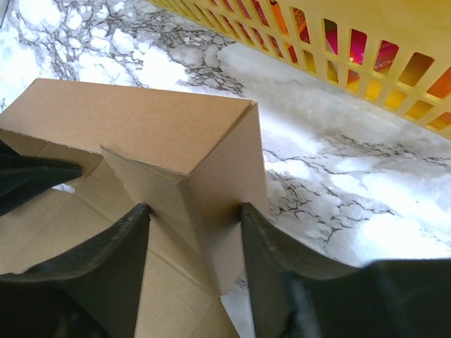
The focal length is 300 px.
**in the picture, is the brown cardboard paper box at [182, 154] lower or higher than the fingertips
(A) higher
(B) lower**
(A) higher

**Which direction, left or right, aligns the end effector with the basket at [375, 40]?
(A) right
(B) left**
(A) right

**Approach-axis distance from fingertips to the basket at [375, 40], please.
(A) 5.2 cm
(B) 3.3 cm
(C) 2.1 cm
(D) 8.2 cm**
(A) 5.2 cm

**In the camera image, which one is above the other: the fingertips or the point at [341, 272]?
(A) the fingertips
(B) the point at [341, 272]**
(A) the fingertips

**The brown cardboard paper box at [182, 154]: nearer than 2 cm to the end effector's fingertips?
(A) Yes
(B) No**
(B) No

